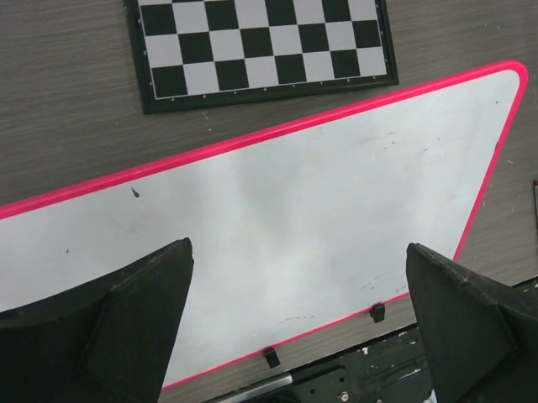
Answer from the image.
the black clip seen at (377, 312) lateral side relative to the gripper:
right
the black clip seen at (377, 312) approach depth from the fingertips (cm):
10
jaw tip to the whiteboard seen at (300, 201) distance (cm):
12
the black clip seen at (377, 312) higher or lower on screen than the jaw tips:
lower
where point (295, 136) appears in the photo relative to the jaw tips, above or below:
above
